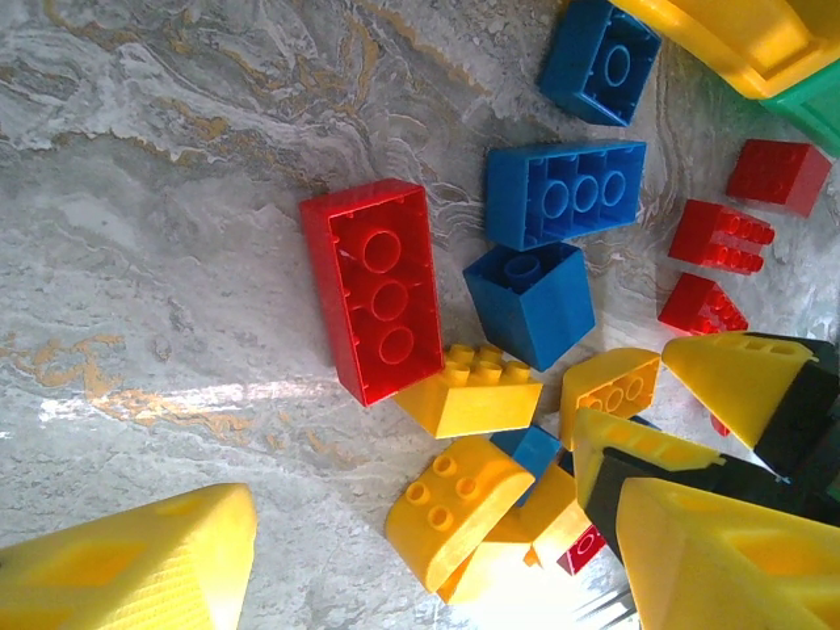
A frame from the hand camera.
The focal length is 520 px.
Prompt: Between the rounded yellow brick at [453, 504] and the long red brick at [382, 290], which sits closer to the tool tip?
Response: long red brick

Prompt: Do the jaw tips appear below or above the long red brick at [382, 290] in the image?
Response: below

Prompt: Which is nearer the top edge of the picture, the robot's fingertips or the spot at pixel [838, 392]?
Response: the spot at pixel [838, 392]

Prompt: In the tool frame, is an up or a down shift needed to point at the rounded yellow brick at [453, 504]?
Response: down

